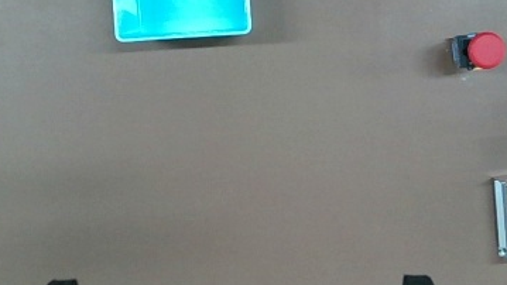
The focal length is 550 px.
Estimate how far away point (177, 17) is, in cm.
64.2
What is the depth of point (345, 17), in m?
0.639
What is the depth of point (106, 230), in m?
0.655
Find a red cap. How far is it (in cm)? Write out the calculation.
Pixel: (486, 50)
Edge pixels: (486, 31), (486, 68)
Span in the image = 68 - 31 = 37 px
Actual span ~ 3.8 cm
Distance from the camera = focal length * actual span / span in the image = 550 * 3.8 / 37 = 56.5 cm
